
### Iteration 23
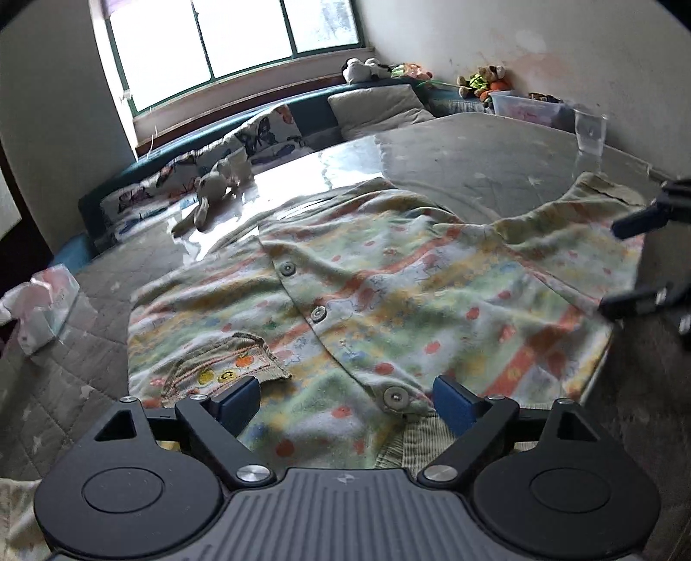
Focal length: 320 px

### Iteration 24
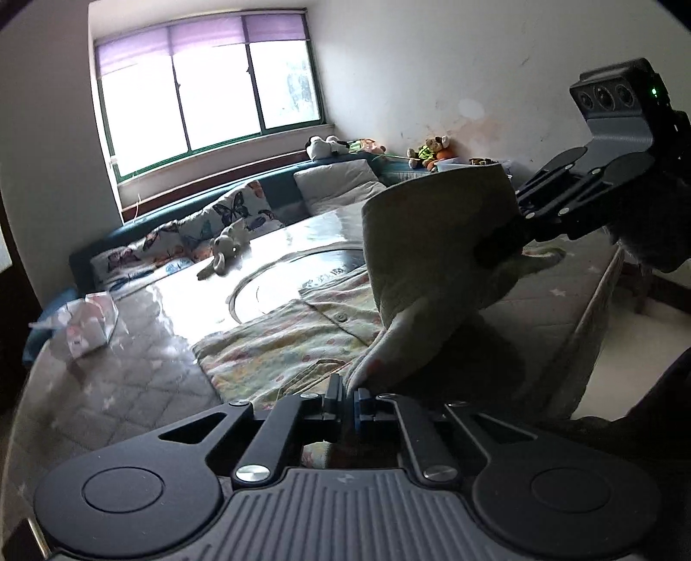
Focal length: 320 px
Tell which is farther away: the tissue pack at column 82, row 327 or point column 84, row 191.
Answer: point column 84, row 191
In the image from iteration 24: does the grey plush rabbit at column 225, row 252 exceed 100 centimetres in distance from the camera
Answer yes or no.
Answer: no
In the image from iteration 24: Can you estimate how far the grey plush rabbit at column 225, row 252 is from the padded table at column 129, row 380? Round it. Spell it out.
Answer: thirty-nine centimetres
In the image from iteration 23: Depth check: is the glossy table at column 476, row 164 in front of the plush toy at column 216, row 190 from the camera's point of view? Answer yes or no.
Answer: yes
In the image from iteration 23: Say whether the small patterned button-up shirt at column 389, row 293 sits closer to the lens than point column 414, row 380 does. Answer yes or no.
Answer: no
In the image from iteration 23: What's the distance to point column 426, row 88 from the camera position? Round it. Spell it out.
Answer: one hundred eighty centimetres
